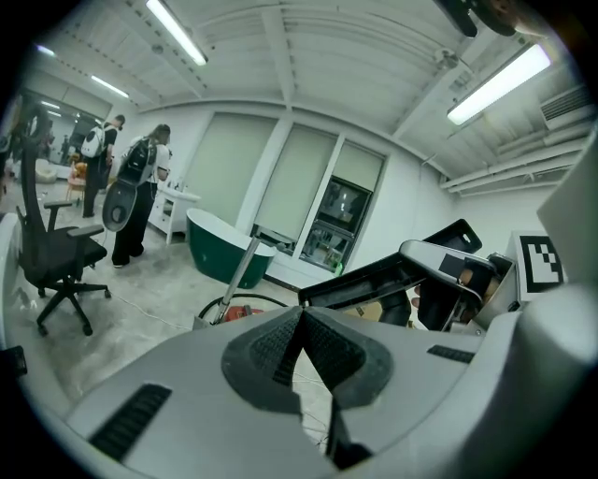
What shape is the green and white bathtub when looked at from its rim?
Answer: The bathtub has a long, rounded oval shape.
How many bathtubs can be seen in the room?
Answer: Just one.
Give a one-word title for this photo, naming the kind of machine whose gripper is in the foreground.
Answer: Robot
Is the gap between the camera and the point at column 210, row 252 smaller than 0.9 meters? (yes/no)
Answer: no
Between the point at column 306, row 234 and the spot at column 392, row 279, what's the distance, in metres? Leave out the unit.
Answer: 1.86
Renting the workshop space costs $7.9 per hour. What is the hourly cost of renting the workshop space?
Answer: Renting the workshop space costs $7.9 per hour.
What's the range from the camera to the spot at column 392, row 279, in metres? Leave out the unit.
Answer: 0.16
